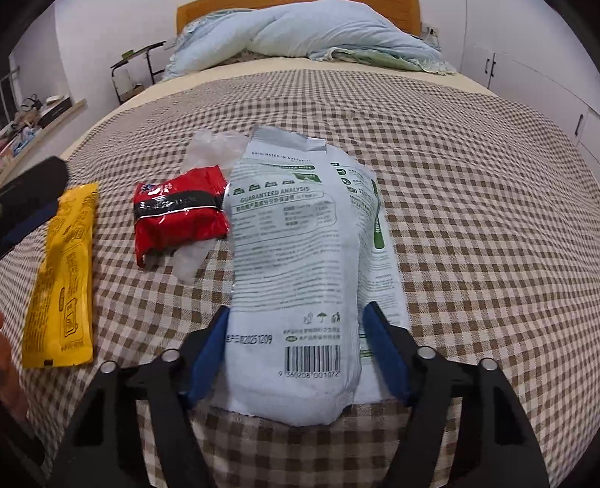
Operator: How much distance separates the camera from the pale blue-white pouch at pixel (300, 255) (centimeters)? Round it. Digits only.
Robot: 10
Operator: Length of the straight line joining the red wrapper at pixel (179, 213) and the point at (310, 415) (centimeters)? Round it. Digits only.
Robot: 13
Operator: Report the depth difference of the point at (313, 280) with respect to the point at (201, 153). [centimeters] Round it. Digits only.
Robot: -8
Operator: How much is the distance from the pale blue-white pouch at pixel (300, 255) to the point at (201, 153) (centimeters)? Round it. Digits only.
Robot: 14
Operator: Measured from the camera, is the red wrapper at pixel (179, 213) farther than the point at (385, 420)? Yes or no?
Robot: yes
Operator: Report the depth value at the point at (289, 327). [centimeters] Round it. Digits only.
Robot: 9
